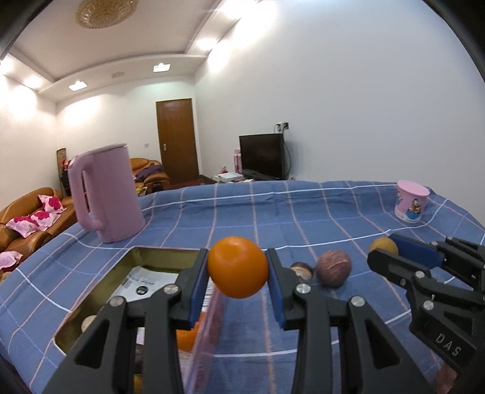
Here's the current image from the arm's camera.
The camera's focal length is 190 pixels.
1. Suppose a sound pulse were emitted from the camera. Which would it hit later, the orange seen at (236, 262) or the pink kettle?
The pink kettle.
2. Trading the positions of the orange seen at (236, 262) and the pink kettle, which of them, the pink kettle or the orange seen at (236, 262), moves to the left?
The orange.
3. Would the pink kettle be cut away before the middle if you cropped the photo bit by bit from its right side?
No.
4. If the two objects were actually the same size, which would look smaller in the image, the pink kettle or the orange seen at (236, 262)?
The pink kettle.
